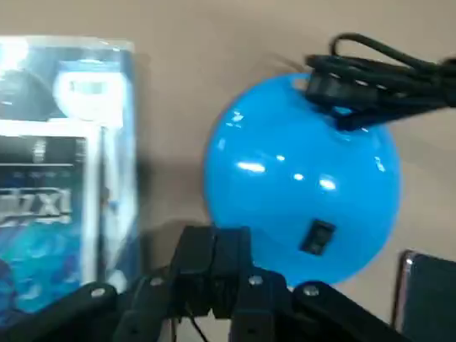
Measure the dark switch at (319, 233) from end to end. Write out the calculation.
Real span ~ 2.0 cm
Edge pixels: (309, 254), (326, 222)
Span in pixels = sqrt((326 - 309)**2 + (254 - 222)**2) = 36 px
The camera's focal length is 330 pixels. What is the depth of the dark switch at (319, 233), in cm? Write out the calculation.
Depth = focal length * real span / span in pixels = 330 * 2.0 / 36 = 18.3 cm
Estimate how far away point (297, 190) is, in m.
0.209
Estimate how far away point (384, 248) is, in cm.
22.9
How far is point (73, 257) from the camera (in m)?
0.164
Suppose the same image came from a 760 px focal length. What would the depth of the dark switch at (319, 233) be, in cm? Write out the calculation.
Depth = focal length * real span / span in pixels = 760 * 2.0 / 36 = 42.2 cm
